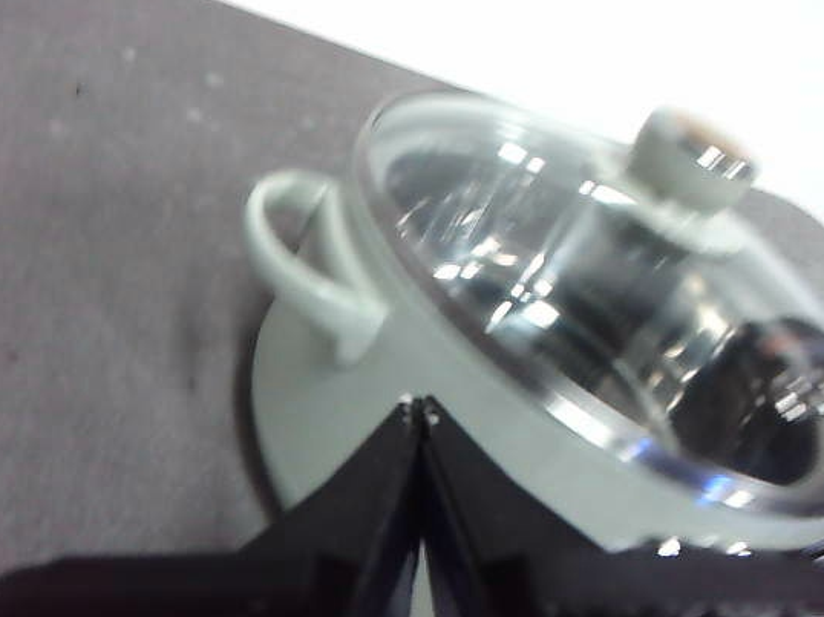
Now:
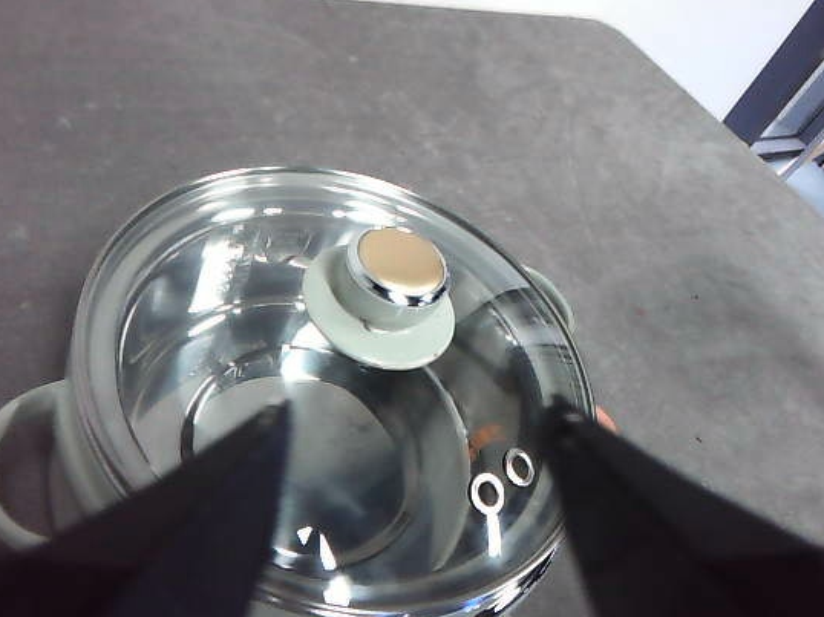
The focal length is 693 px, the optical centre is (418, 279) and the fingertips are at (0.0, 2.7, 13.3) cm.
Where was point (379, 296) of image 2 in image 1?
[686, 155]
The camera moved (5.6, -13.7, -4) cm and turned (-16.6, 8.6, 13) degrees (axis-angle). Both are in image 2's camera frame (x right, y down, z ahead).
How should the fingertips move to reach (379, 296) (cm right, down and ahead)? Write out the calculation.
Same point in image 1: (686, 155)
Lens distortion: small
Corrected for the turn = (686, 155) rotated by (16.6, -8.6, -13) degrees = (535, -110)
Parallax in y = -110 - 296 = -406 px
Pixels from centre = -110 - 279 = -389 px
Depth = (focal length * move down - pixels from centre * move ahead) / parallax = (693 * (-13.7) - (-389) * (-4)) / (-406) = (-9494.1 - 1556) / (-406) = -11050.1 / (-406) = 27.2 cm
Right of the camera = (x - centre x) * depth / focal length = (379 - 418) * 27.2 / 693 = -1.5 cm
Down from the camera = (y - centre y) * depth / focal length = (296 - 279) * 27.2 / 693 = 0.7 cm
Offset = (right, down, depth) - fingertips = (-1.5, 0.7, 27.2) - (0.0, 2.7, 13.3) = (-1.5, -2.0, 13.9) cm
Would the fingertips close on that exact spot? no
